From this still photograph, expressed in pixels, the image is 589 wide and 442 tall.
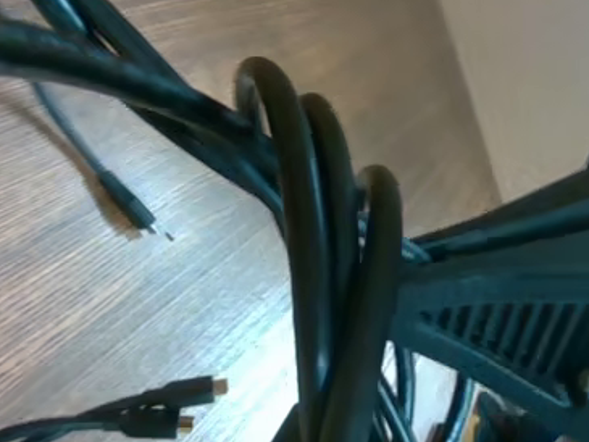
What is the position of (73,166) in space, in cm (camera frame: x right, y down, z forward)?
(-12.2, -3.0, 30.1)

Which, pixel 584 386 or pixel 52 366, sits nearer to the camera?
pixel 584 386

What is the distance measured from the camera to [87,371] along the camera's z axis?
0.289 meters

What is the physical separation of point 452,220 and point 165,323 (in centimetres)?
44.0

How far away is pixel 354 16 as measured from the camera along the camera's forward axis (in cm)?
54.5

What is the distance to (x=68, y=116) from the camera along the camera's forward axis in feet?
0.998

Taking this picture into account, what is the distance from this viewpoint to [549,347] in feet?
0.424

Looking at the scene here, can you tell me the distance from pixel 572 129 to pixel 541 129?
1.58 inches

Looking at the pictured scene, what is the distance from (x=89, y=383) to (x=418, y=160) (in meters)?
0.444

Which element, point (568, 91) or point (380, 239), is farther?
point (568, 91)

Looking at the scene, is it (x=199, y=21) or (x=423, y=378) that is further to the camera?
(x=423, y=378)

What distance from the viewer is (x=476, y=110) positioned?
0.758 meters

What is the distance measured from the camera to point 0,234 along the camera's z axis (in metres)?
0.269

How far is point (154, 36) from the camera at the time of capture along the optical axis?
0.356 m

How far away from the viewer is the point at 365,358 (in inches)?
2.54

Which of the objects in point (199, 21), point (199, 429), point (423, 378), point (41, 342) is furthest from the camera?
point (423, 378)

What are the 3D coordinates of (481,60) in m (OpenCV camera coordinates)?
(0.262, -0.224, 0.722)

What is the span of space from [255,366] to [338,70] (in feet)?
0.961

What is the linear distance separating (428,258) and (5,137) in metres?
0.236

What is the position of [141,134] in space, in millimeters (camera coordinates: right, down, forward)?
(-95, -53, 337)

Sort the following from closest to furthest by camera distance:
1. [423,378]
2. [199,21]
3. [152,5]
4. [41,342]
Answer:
[41,342]
[152,5]
[199,21]
[423,378]

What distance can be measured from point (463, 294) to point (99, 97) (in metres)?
0.273

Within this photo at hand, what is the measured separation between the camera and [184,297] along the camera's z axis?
1.127ft
